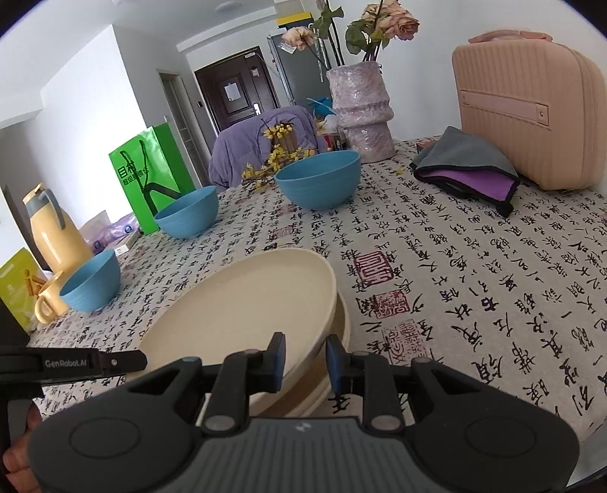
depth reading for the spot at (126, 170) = 608 millimetres
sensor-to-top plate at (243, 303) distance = 234 millimetres
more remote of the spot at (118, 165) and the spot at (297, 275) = The spot at (118, 165)
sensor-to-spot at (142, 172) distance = 615 millimetres
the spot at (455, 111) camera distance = 667 millimetres
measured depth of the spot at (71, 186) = 2466 millimetres
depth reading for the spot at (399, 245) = 310 millimetres
